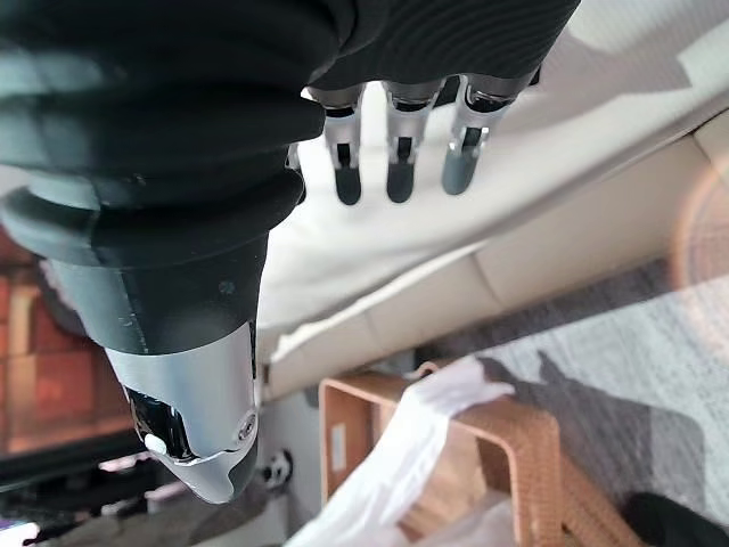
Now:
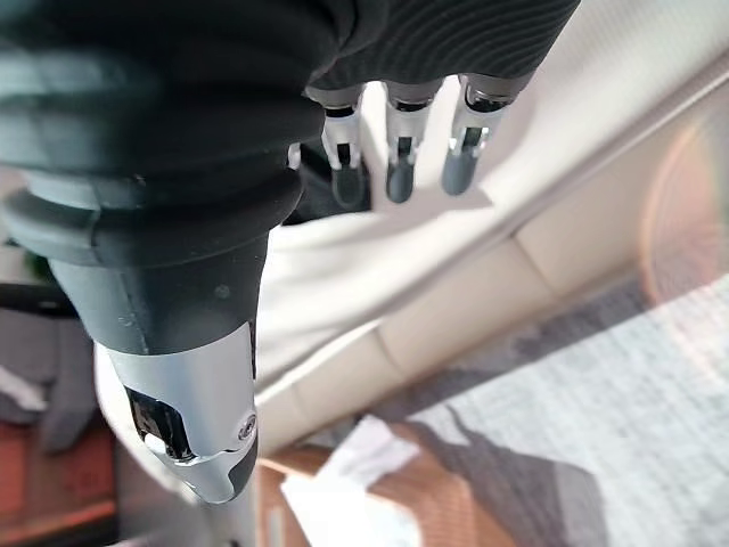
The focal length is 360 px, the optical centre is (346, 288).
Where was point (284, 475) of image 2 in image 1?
[350, 396]
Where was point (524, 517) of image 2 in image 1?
[604, 458]
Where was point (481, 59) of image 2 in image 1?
on the gripper
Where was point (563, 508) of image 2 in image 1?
[653, 453]
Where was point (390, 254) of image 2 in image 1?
[534, 155]
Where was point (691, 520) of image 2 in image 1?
out of view
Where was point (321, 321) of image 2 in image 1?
[423, 241]
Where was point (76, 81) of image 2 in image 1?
on the gripper
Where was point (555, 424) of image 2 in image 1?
[660, 368]
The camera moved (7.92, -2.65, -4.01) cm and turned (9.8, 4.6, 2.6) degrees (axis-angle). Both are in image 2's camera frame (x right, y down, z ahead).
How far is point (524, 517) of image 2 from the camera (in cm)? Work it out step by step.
Same point in image 1: (604, 458)
Lens distortion: small
With the camera's turn undone = (604, 458) rotated by (-9.8, -4.6, -2.6) degrees = (594, 516)
Disparity in x = 594 - 524 = 70 px
Pixels from centre = 594 - 346 = 248 px
Depth = (focal length · move right - pixels from centre · move ahead) / disparity = (360 · 7.92 - 248 · (-4.01)) / 70 = (2851.2 - (-994.48)) / 70 = 3845.68 / 70 = 54.9 cm
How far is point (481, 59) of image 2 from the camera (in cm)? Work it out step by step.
Same point in image 1: it moves with the camera, so can't triangulate
Depth by eye ≈ 8.9 cm
